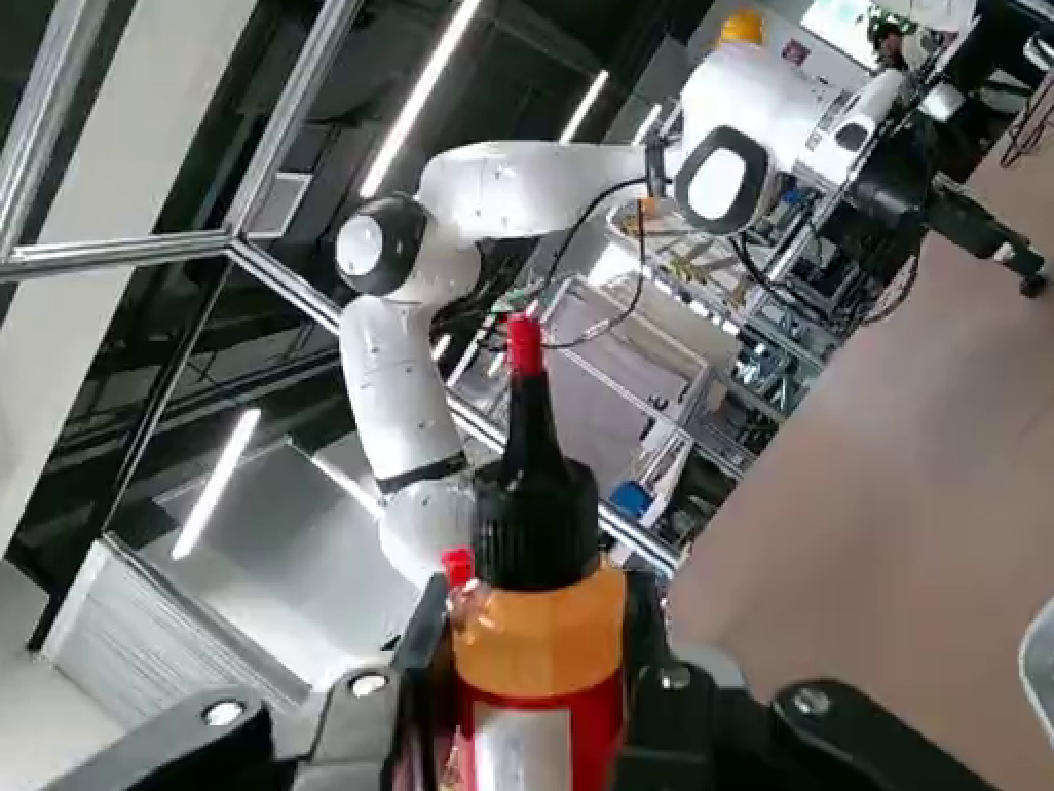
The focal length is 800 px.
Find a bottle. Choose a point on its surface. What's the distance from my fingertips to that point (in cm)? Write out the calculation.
Where the fingertips would meet: at (549, 604), depth ≈ 15.6 cm
Bottle: at (537, 629), depth ≈ 12.0 cm
Ahead = object depth - fingertip depth = 12.0 - 15.6 = -3.6 cm
Right of the fingertips ≈ 0.0 cm
Down from the fingertips ≈ -0.9 cm
Total distance = √(ahead² + right² + down²) = √((-3.6)² + 0.0² + (-0.9)²) = 3.7 cm
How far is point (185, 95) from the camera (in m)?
2.818
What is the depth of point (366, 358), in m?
0.880
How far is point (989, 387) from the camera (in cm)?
68.4
